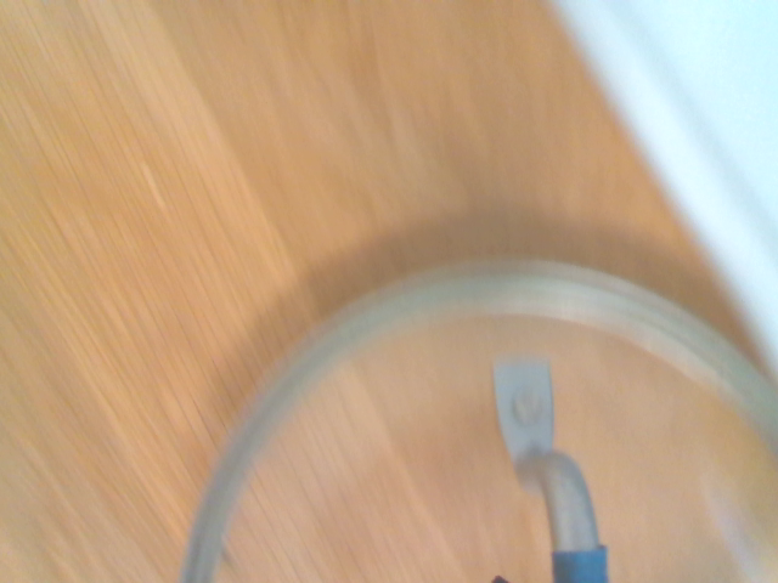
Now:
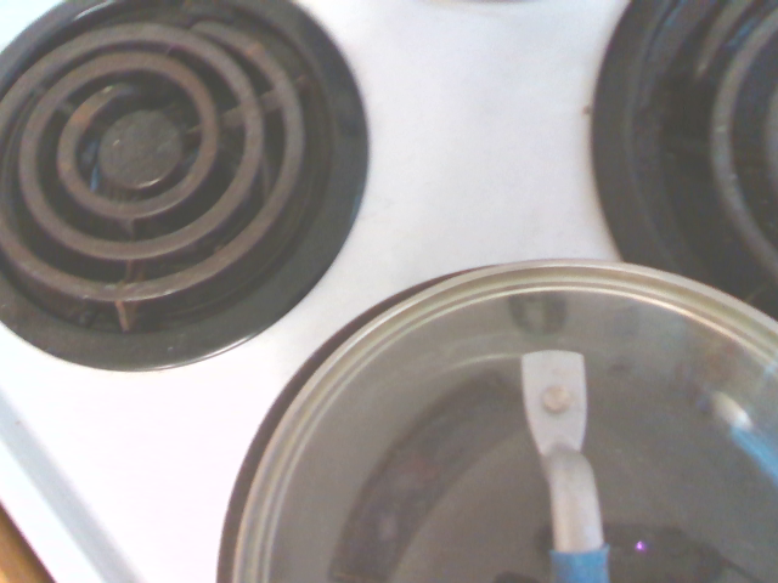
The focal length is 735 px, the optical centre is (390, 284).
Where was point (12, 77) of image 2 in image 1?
out of view
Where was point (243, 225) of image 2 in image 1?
out of view
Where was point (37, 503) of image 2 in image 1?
[659, 118]
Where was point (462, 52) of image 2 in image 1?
out of view
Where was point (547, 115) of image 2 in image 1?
out of view
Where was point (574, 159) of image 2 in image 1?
out of view
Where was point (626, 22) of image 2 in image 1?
out of view
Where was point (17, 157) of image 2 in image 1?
out of view
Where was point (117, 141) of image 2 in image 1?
out of view
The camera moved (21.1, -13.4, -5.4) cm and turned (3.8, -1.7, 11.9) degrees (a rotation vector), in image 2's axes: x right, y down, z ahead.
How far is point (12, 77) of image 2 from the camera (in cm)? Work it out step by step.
Match in image 1: out of view, so can't triangulate
Estimated depth ≈ 33.0 cm
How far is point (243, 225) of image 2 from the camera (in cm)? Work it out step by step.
Match in image 1: out of view, so can't triangulate
Estimated depth ≈ 29.9 cm
